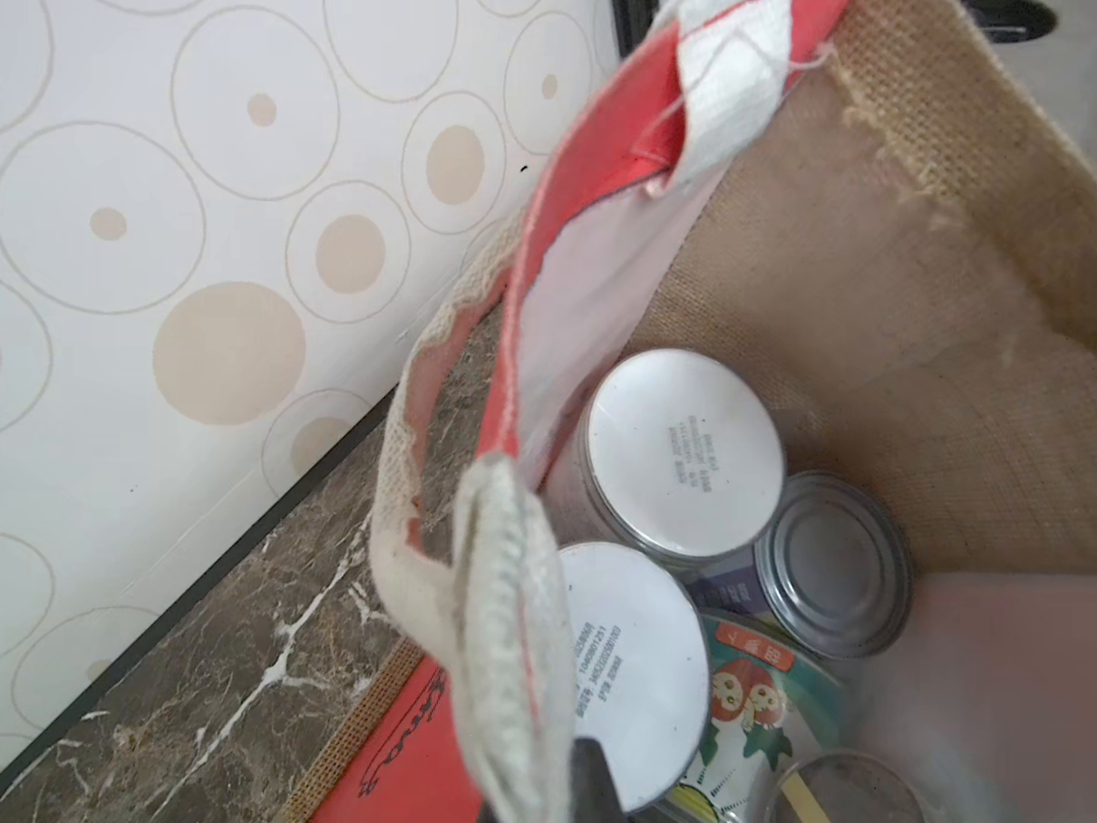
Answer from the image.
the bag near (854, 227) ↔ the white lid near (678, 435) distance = 9.8 centimetres
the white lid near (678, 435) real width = 7.8 centimetres
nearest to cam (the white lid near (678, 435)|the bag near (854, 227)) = the bag
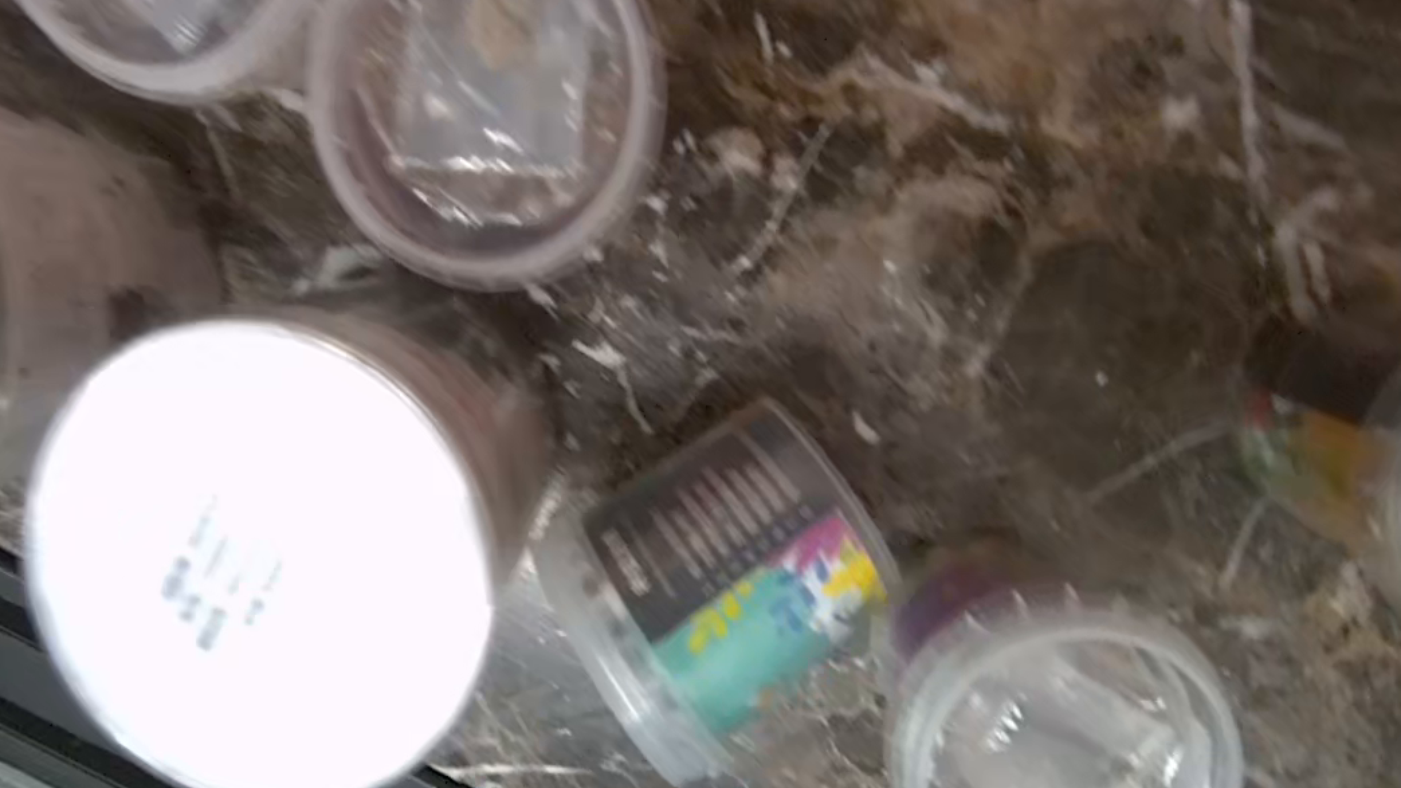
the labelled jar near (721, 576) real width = 6.8 centimetres
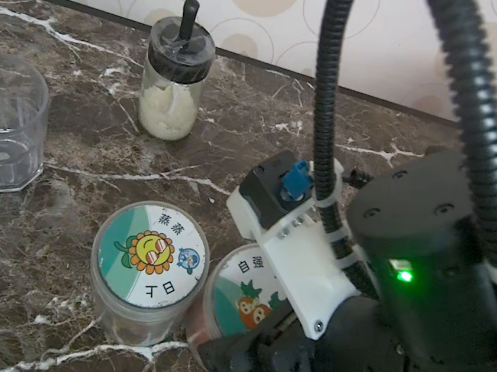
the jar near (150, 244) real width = 7.7 centimetres
